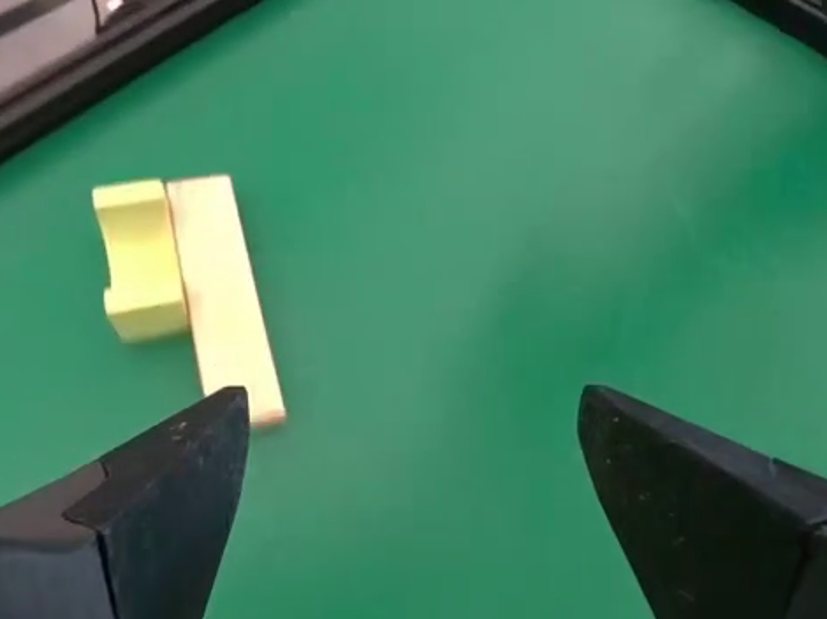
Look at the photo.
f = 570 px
Input: Do you know how far the fingertips are from the yellow-green arch block? Measure in centimeters. Just the number.
Output: 17.6
Input: How far ahead, along the approach direction, is the tan bar from the gripper fingers? Measure in centimeters. Just the number.
Output: 13.6
Input: Is the gripper pointing at the tan bar tightly enough, meaning within 4.7 cm? Yes or no?
Output: no
